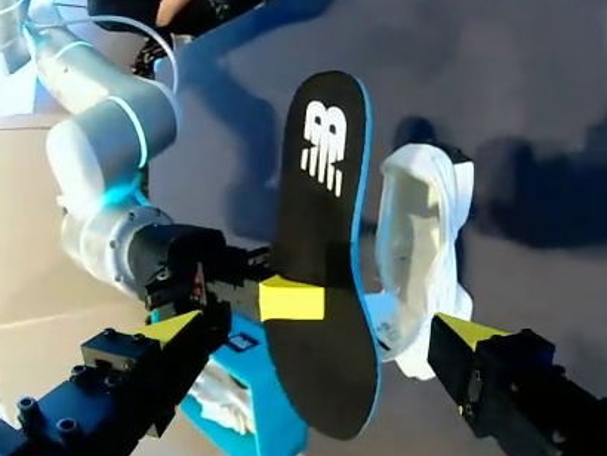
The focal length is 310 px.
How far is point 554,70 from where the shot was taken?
0.23 metres

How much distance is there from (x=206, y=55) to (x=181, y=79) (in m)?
0.13

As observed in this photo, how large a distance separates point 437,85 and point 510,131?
10.8cm

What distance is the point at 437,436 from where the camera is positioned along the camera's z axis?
38.7cm

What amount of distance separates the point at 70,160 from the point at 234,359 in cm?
39.5

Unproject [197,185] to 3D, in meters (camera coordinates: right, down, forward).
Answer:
(-0.250, -0.096, 0.705)

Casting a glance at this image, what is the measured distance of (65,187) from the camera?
284 millimetres

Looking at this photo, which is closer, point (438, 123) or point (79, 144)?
point (79, 144)

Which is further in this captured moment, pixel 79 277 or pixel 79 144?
pixel 79 277

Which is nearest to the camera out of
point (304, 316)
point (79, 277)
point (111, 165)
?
point (304, 316)

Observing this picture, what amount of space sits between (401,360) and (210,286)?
267 millimetres

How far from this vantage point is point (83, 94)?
324 mm

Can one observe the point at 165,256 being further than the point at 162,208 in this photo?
No

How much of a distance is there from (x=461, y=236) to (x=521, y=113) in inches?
6.49

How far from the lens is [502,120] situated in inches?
11.40

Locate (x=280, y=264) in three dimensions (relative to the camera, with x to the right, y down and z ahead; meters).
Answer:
(-0.015, 0.024, 0.208)

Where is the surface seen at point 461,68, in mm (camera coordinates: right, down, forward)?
(190, -189, 308)

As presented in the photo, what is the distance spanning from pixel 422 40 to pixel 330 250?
0.32 metres

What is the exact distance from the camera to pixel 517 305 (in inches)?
12.01

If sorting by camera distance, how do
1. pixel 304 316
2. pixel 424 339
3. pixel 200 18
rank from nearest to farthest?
1. pixel 304 316
2. pixel 424 339
3. pixel 200 18

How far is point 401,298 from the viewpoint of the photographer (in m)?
0.31

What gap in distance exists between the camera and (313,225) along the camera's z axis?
7.55 inches

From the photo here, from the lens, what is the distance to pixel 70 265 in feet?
6.17
